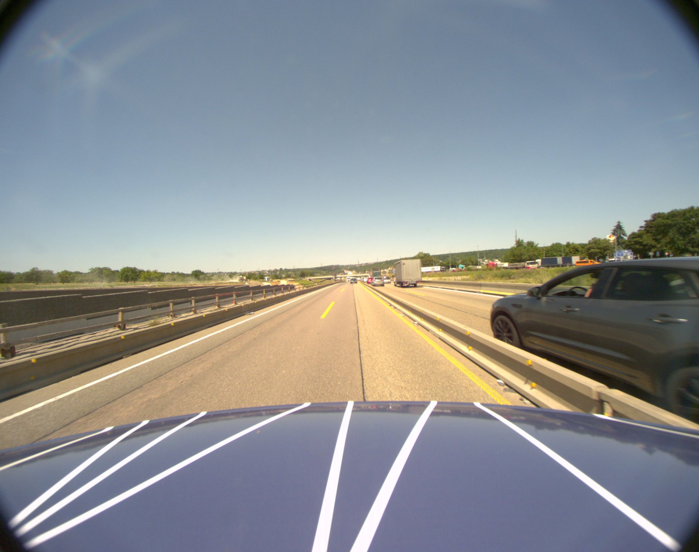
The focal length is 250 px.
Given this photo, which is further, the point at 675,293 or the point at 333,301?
the point at 333,301

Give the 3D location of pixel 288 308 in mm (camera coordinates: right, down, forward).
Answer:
(-3600, 1678, 14056)

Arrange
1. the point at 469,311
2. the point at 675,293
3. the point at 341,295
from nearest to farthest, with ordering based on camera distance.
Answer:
the point at 675,293 < the point at 469,311 < the point at 341,295

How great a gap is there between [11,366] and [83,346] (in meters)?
1.95

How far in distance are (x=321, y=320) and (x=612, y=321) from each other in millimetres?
7973

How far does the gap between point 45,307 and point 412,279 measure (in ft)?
138

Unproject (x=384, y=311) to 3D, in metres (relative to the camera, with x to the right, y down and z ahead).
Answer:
(1.54, 1.51, 11.28)

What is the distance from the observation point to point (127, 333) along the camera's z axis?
11.1m

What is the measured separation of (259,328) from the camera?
27.9ft

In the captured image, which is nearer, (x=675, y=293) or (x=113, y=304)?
(x=675, y=293)

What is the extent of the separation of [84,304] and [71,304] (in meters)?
1.52

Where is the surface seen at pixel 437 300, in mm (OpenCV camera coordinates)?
(5330, 1327, 15076)

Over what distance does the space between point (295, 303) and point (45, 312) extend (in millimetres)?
33340

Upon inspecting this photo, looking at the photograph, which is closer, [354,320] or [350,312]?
[354,320]

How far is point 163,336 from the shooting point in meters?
6.74

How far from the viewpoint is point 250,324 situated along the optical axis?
31.4 ft

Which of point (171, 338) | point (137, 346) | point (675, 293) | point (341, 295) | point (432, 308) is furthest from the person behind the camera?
point (341, 295)

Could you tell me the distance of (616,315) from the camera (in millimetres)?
2793

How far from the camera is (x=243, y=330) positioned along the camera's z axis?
8.44 m

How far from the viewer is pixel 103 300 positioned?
34.7 meters

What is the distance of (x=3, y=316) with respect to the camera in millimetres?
24797

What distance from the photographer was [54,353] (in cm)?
838

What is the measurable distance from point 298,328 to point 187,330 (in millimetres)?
3416
